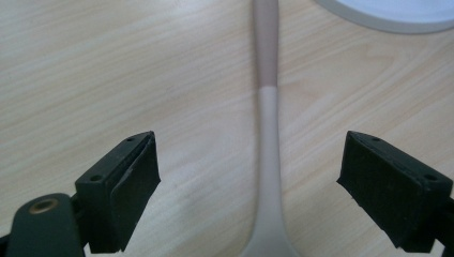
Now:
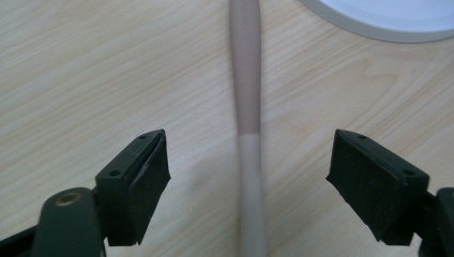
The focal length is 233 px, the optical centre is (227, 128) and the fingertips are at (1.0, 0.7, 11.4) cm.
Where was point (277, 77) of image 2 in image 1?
[291, 52]
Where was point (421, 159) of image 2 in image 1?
[417, 125]
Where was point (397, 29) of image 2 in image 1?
[393, 19]
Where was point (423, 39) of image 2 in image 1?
[415, 29]
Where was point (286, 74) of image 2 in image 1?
[298, 50]
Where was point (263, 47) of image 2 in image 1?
[280, 29]
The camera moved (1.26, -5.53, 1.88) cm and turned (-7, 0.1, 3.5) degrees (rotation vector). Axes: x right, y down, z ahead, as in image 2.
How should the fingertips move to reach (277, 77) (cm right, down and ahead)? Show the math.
In image 1: (291, 52)
Lens distortion: small
Without the rotation = (291, 52) rotated by (7, -0.1, -3.5) degrees = (288, 15)
Disparity in y = 15 - 77 = -62 px
Pixels from centre = 15 - 128 = -113 px
Depth = (focal length · move down - pixels from centre · move ahead) / disparity = (233 · (-5.53) - (-113) · 1.88) / (-62) = (-1288.49 - (-212.44)) / (-62) = -1076.05 / (-62) = 17.4 cm
Right of the camera = (x - centre x) · depth / focal length = (277 - 227) · 17.4 / 233 = 3.7 cm
Down from the camera = (y - centre y) · depth / focal length = (77 - 128) · 17.4 / 233 = -3.8 cm
From the fingertips = (right, down, depth) - fingertips = (3.7, -3.8, 17.4) - (1.0, 0.7, 11.4) = (2.7, -4.5, 6.0) cm
If I closed now, would that point be between the fingertips? no
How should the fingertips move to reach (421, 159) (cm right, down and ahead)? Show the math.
In image 1: (417, 125)
Lens distortion: small
Without the rotation = (417, 125) rotated by (7, -0.1, -3.5) degrees = (417, 85)
Disparity in y = 85 - 159 = -74 px
Pixels from centre = 85 - 128 = -43 px
Depth = (focal length · move down - pixels from centre · move ahead) / disparity = (233 · (-5.53) - (-43) · 1.88) / (-74) = (-1288.49 - (-80.84)) / (-74) = -1207.65 / (-74) = 16.3 cm
Right of the camera = (x - centre x) · depth / focal length = (421 - 227) · 16.3 / 233 = 13.6 cm
Down from the camera = (y - centre y) · depth / focal length = (159 - 128) · 16.3 / 233 = 2.2 cm
From the fingertips = (right, down, depth) - fingertips = (13.6, 2.2, 16.3) - (1.0, 0.7, 11.4) = (12.6, 1.5, 4.9) cm
If I closed now, would that point be between the fingertips? no
